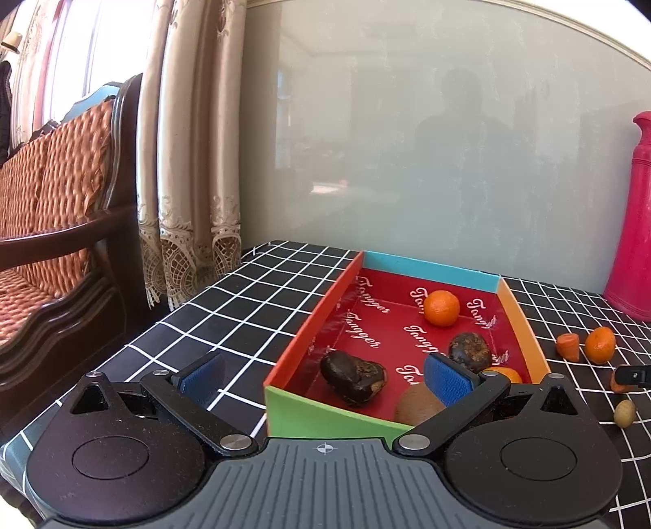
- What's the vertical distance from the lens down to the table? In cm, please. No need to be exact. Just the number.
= 16
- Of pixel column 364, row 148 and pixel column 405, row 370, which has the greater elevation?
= pixel column 364, row 148
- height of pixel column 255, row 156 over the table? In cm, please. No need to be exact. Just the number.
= 15
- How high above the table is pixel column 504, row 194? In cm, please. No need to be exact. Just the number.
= 13
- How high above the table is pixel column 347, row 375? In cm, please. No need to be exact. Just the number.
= 3
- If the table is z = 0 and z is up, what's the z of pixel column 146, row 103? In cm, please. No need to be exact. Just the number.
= 26
